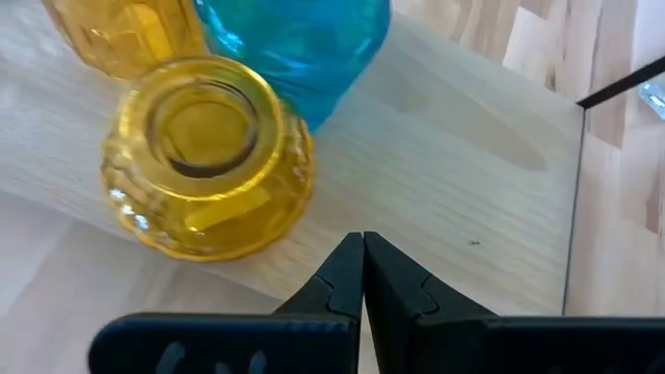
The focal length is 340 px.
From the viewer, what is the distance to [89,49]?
15.0cm

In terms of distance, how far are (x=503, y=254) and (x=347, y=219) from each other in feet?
0.312

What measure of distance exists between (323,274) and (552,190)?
202 millimetres

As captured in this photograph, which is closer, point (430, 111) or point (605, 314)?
point (430, 111)

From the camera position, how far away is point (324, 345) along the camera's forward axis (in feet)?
0.113

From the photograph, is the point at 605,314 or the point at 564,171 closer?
the point at 564,171

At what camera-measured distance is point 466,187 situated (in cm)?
20.1

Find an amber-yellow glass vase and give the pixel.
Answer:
(207, 156)

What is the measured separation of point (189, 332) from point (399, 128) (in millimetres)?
183

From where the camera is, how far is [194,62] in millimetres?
80

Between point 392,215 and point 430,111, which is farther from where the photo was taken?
point 430,111

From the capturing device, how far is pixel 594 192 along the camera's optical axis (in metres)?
0.282

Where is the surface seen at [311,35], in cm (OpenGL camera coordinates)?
(-0.7, 4.9, -10.6)

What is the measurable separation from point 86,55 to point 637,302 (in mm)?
398

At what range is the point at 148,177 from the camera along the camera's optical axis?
7.2 cm

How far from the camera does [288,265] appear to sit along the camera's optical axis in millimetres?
166

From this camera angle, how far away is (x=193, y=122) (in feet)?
0.262

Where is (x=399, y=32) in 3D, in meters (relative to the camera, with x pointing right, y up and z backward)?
(0.043, 0.104, -0.221)
